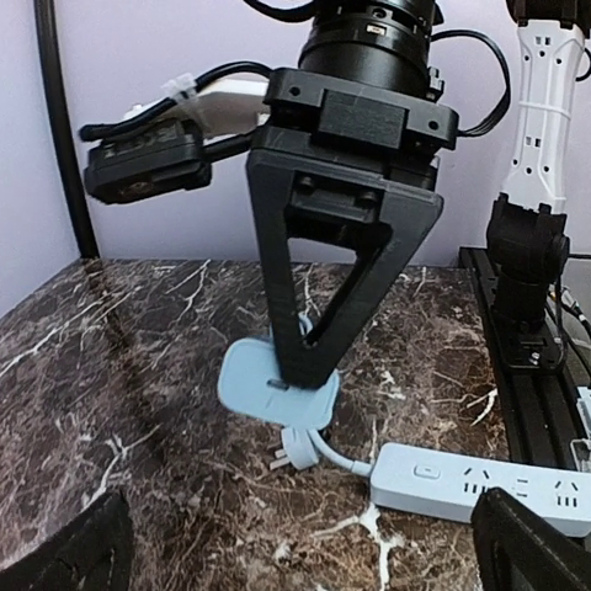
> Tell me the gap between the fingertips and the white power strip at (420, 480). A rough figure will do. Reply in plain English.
The separation between the fingertips and the white power strip at (420, 480) measures 0.21 meters.
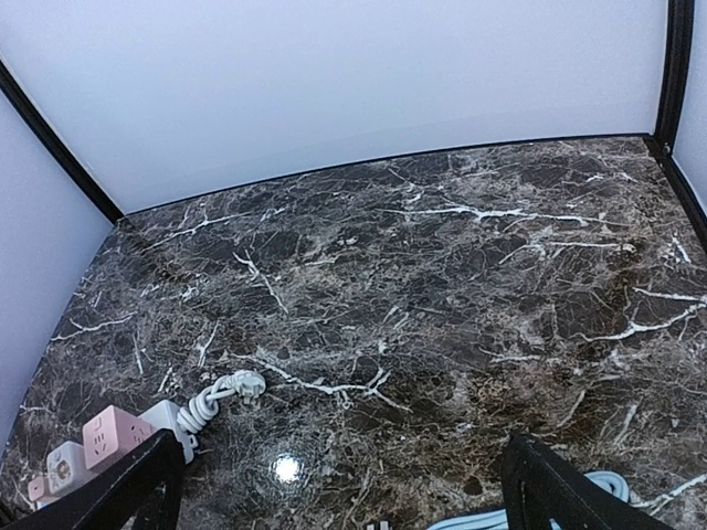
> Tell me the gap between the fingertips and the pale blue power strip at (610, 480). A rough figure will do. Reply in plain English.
The separation between the fingertips and the pale blue power strip at (610, 480) measures 0.26 meters.
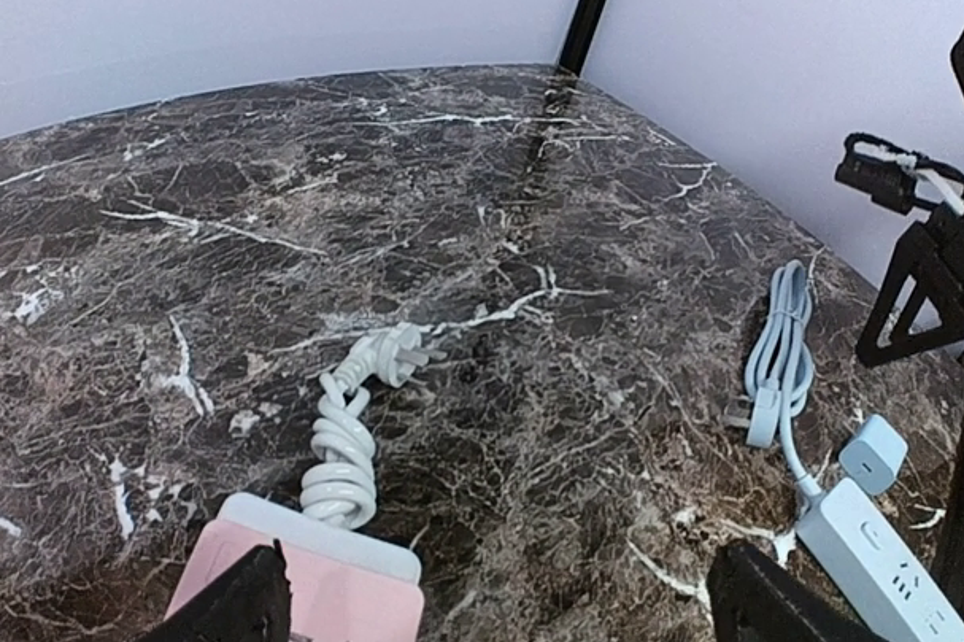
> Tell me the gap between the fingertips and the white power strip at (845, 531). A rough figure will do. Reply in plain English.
The separation between the fingertips and the white power strip at (845, 531) measures 0.25 meters.
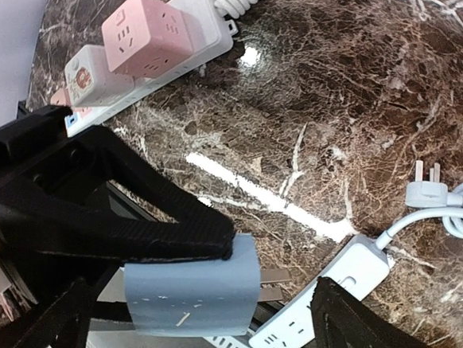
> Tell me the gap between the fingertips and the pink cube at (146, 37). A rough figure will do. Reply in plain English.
The separation between the fingertips and the pink cube at (146, 37) measures 0.19 meters.
